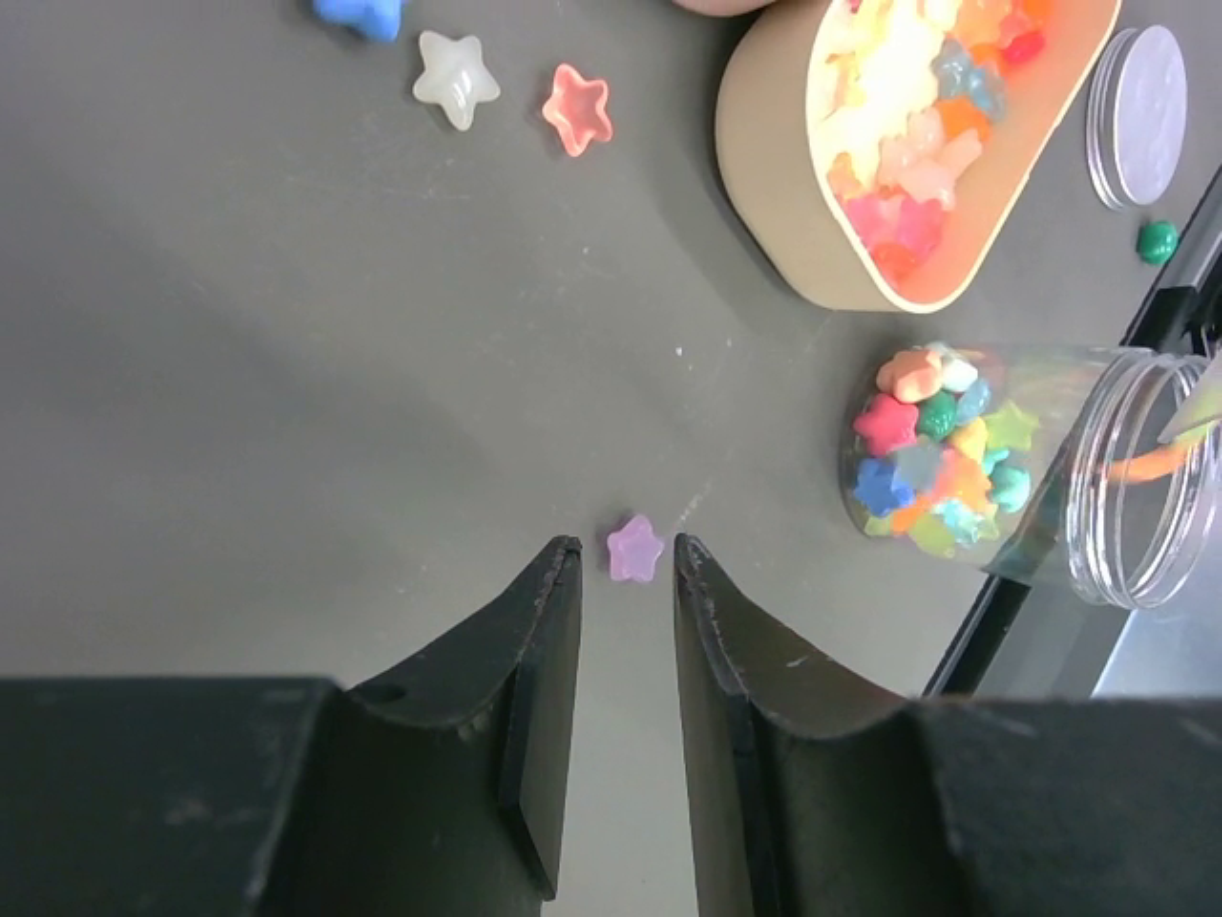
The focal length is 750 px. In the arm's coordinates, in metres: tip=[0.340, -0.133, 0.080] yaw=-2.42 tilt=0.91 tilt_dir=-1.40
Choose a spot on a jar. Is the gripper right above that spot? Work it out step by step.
Jar: pixel (1016, 463)
Going straight down, the gripper lands at: (491, 503)
Offset right in the image ≈ 0.162 m
Offset up in the image ≈ 0.004 m
Image right, in the arm's axes = (cos(yaw), sin(yaw)) = (cos(-2.42), sin(-2.42)) = (-0.751, -0.661)
Image up, in the arm's axes = (-sin(yaw), cos(yaw)) = (0.661, -0.751)
Move = offset right * image right + offset up * image up = 0.162 * (-0.751, -0.661) + 0.004 * (0.661, -0.751) = (-0.119, -0.110) m
Target = tip + move = (0.340, -0.133) + (-0.119, -0.110) = (0.221, -0.243) m
Distance to move = sqrt((-0.119)^2 + (-0.110)^2) = 0.162 m
Lined up (within 0.02 m)? 0.162 >= 0.02, so no
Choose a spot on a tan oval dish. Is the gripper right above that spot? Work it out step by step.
Tan oval dish: pixel (787, 205)
Going straight down, the gripper lands at: (491, 503)
Offset right in the image ≈ 0.080 m
Offset up in the image ≈ 0.082 m
Image right, in the arm's axes = (cos(yaw), sin(yaw)) = (cos(-2.42), sin(-2.42)) = (-0.751, -0.661)
Image up, in the arm's axes = (-sin(yaw), cos(yaw)) = (0.661, -0.751)
Move = offset right * image right + offset up * image up = 0.080 * (-0.751, -0.661) + 0.082 * (0.661, -0.751) = (-0.006, -0.114) m
Target = tip + move = (0.340, -0.133) + (-0.006, -0.114) = (0.334, -0.247) m
Distance to move = sqrt((-0.006)^2 + (-0.114)^2) = 0.114 m
Lined up (within 0.02 m)? 0.114 >= 0.02, so no
